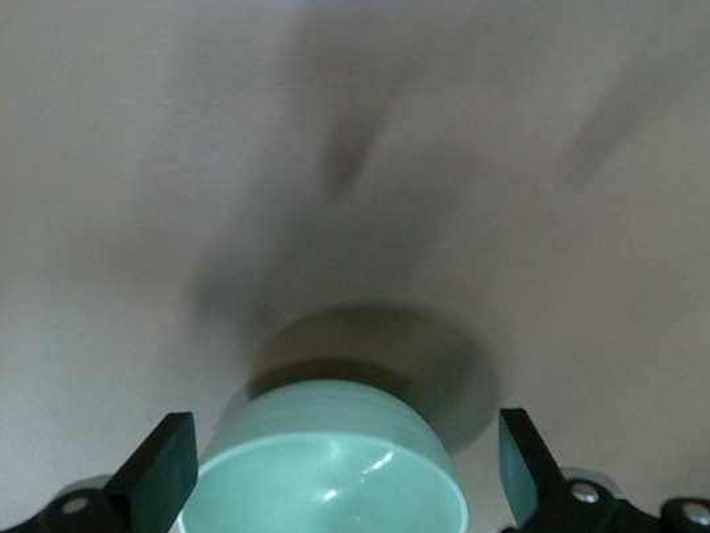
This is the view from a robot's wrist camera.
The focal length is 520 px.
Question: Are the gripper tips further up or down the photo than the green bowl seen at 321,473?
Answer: In the photo, the gripper tips appear further up.

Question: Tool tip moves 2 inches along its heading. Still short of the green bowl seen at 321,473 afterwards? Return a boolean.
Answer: true

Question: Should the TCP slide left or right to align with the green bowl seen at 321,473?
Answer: I'd say left.

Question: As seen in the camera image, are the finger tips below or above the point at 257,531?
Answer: In the camera image, the finger tips are above the point at 257,531.

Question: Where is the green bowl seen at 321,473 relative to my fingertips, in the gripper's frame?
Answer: Shift 0.9 inches left, 3.4 inches down and 4.1 inches forward.

